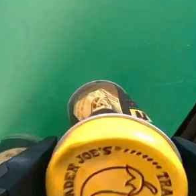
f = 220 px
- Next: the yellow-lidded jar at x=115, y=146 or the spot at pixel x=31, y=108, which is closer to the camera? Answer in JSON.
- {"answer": "yellow-lidded jar at x=115, y=146"}
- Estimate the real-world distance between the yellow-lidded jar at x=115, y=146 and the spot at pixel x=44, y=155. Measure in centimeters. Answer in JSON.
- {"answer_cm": 3.0}
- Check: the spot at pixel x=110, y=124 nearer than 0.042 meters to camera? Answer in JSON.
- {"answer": false}
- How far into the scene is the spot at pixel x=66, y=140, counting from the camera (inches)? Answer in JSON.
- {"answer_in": 2.9}
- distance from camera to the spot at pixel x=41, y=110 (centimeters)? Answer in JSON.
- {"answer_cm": 17.3}
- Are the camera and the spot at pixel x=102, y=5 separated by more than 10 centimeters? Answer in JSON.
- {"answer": true}
